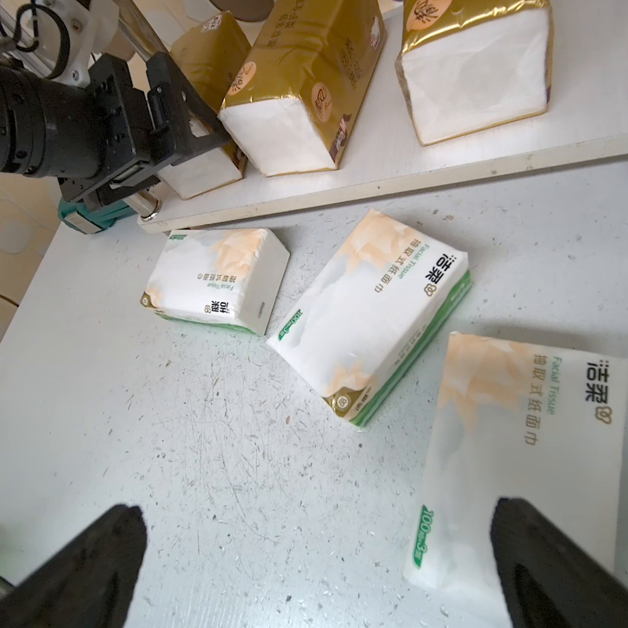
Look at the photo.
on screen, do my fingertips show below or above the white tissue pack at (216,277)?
In the camera image, the fingertips are below the white tissue pack at (216,277).
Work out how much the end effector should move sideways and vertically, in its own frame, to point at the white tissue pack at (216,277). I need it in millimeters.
To center the white tissue pack at (216,277) on the tool axis, the gripper moves 90 millimeters to the left and 32 millimeters down.
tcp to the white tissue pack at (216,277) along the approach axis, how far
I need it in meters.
0.260 meters.
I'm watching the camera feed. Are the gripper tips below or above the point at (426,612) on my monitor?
The gripper tips appear above the point at (426,612) in the 2D image.
